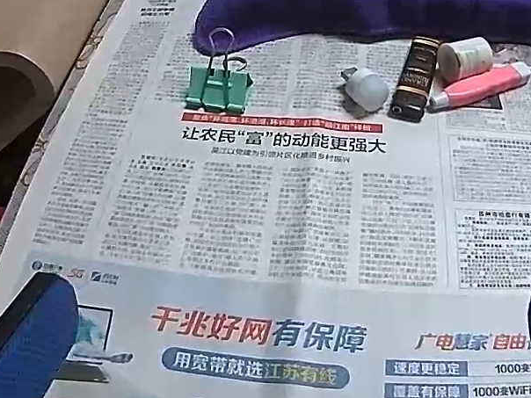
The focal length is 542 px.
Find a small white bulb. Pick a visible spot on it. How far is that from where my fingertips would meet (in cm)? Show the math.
Where the fingertips would meet: pixel (303, 266), depth ≈ 13.1 cm
Small white bulb: pixel (365, 86), depth ≈ 35.3 cm
Forward = object depth - fingertip depth = 35.3 - 13.1 = 22.2 cm
Right of the fingertips ≈ 4.0 cm
Down from the fingertips ≈ -6.1 cm
Distance = √(forward² + right² + down²) = √(22.2² + 4.0² + (-6.1)²) = 23.4 cm
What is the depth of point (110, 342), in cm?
25.4
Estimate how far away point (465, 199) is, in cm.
31.5
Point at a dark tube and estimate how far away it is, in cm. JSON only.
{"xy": [417, 76], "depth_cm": 37.3}
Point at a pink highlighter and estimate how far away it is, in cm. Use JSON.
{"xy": [478, 86], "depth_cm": 36.4}
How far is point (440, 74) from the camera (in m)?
0.385
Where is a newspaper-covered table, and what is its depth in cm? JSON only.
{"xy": [313, 199], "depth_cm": 31.5}
